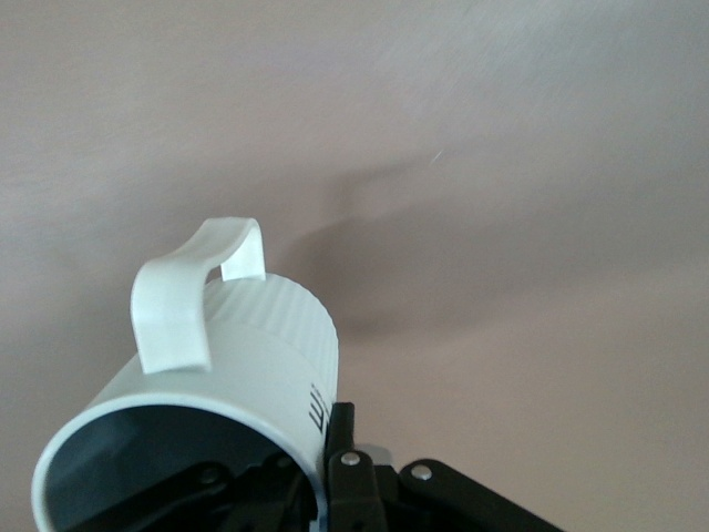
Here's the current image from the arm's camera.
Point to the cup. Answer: [256, 355]
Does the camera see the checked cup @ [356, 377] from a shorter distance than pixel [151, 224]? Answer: The camera can't see the checked cup from here.
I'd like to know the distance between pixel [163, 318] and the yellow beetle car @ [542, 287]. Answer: I don't see any yellow beetle car in this image.
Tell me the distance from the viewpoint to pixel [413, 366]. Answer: about 28.5 cm
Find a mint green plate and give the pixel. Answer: I'd need a view that shows the mint green plate, and this one doesn't.
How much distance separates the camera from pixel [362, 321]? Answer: about 27.4 cm
